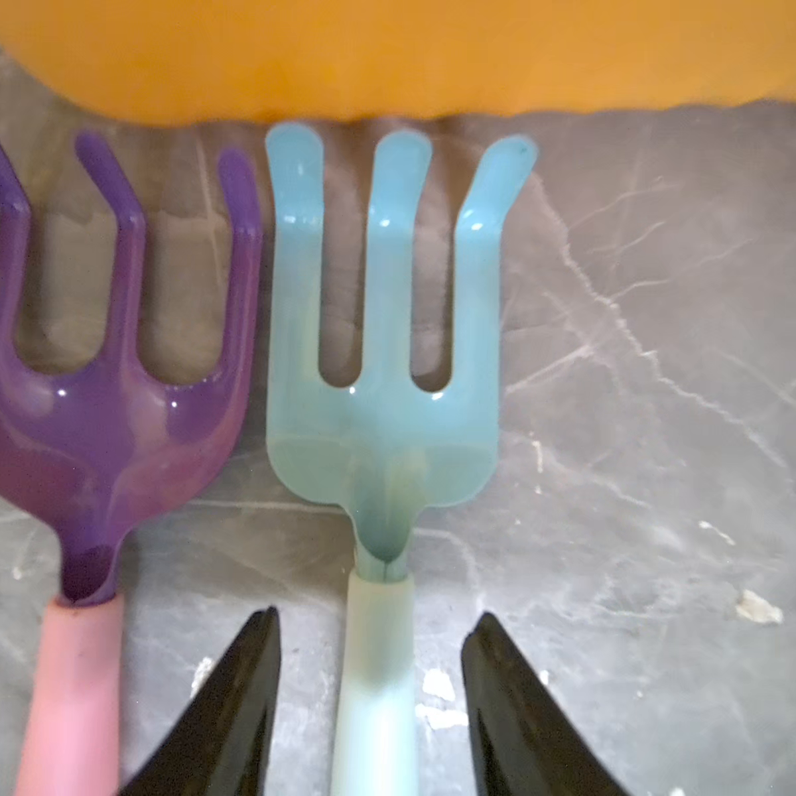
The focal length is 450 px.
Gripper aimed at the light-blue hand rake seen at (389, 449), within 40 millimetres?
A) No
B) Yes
B
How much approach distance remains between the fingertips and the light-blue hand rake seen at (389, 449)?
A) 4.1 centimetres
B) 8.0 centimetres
A
